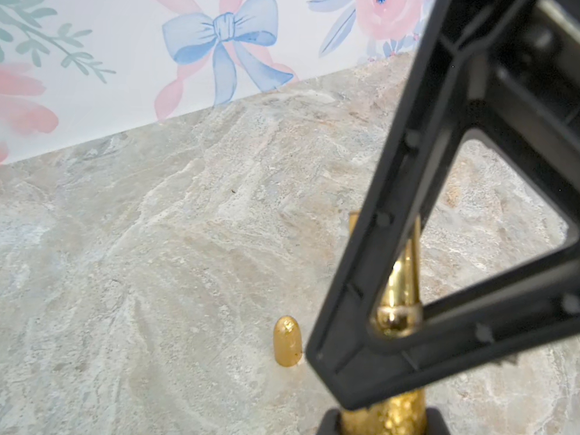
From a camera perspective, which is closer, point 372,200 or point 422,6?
point 372,200

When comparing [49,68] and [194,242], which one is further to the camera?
[49,68]

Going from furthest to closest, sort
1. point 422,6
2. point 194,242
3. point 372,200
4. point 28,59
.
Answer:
point 422,6
point 28,59
point 194,242
point 372,200

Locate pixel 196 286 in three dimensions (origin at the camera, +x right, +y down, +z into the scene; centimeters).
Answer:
(-6.8, 5.0, 34.0)

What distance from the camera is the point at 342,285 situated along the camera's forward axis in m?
0.077

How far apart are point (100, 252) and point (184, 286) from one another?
80mm

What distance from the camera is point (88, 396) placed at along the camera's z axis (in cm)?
28.9

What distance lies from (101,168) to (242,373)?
26.1 cm

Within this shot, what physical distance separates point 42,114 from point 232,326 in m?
0.311

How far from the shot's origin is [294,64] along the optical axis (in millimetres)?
571

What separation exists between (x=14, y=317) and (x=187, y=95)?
290mm

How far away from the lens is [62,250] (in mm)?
374

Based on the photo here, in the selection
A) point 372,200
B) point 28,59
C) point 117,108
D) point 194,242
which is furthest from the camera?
point 117,108

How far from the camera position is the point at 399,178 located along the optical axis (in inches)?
2.73

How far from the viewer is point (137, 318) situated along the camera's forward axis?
325mm

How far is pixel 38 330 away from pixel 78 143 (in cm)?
21.8

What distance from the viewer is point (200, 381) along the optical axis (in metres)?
0.287

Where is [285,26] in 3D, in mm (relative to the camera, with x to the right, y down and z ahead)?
(-2, -240, 531)

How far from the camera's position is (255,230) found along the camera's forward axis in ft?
1.235

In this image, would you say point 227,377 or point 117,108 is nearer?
point 227,377

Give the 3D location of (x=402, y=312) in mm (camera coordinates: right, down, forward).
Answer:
(24, 18, 79)

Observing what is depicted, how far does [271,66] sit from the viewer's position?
1.820 ft

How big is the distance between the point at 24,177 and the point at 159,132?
0.123 meters
